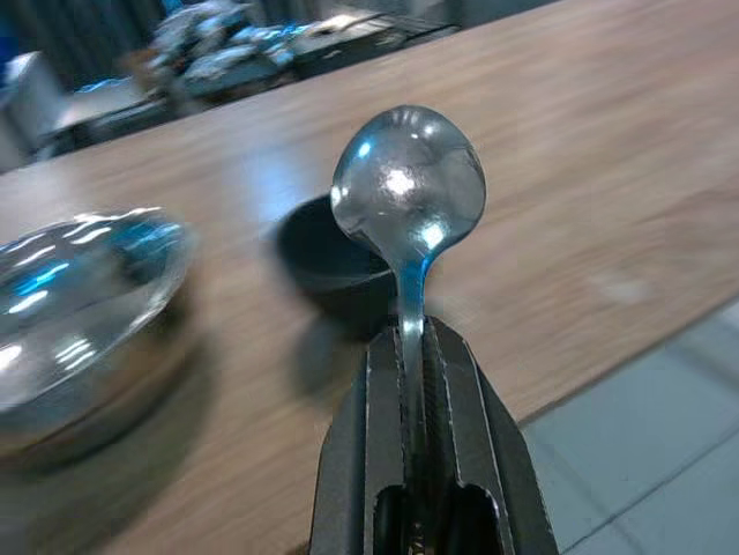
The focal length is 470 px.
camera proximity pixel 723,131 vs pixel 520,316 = Pixel 520,316
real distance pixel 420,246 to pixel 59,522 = 219 mm
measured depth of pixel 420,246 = 125 mm
